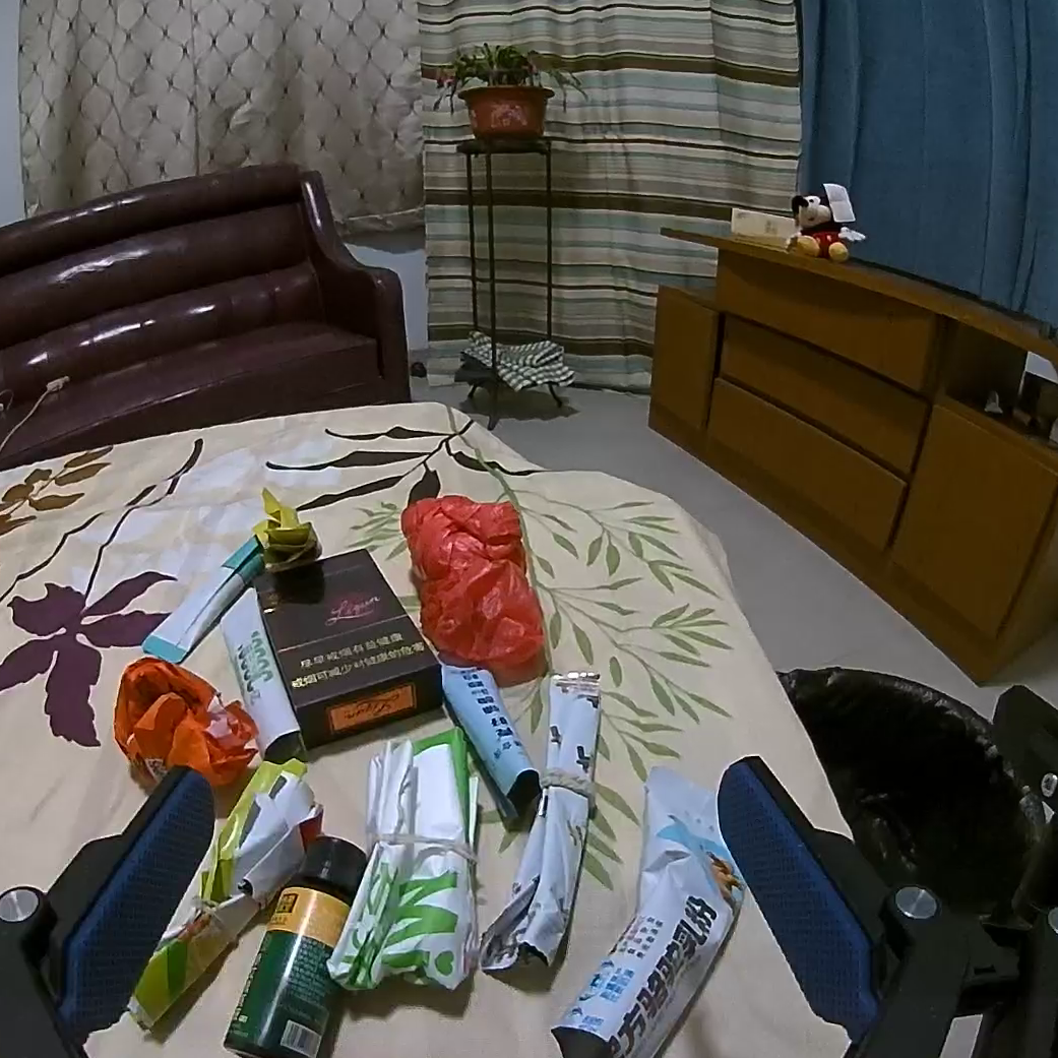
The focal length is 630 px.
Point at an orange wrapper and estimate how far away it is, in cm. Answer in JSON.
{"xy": [169, 711], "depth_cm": 19.0}
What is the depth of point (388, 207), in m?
2.08
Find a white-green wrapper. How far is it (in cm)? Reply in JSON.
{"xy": [412, 922], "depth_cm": 14.2}
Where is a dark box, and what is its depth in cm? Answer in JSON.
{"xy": [355, 661], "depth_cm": 22.5}
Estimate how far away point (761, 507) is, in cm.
153.6
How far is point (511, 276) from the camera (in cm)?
199.0
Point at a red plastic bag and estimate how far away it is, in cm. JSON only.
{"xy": [480, 606], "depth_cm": 24.4}
